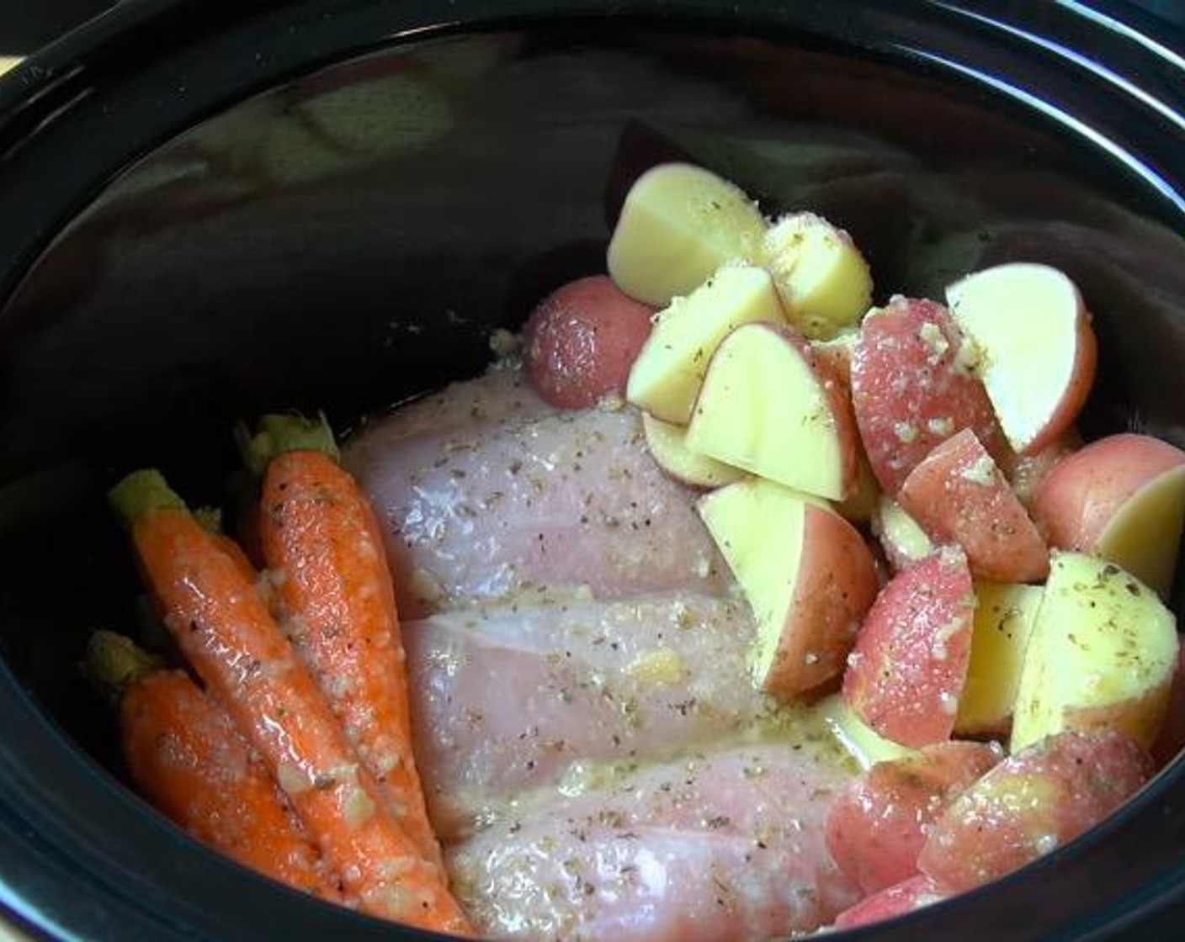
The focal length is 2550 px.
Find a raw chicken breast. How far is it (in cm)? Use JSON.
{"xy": [574, 693], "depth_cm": 68.9}
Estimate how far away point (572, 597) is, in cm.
71.7
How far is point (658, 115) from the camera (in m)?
0.74
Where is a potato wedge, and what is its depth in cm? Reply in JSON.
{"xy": [792, 579], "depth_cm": 68.2}
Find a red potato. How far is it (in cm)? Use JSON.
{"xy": [1031, 806], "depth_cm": 58.8}
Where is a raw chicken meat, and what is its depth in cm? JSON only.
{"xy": [525, 500], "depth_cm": 72.7}
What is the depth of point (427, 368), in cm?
79.4
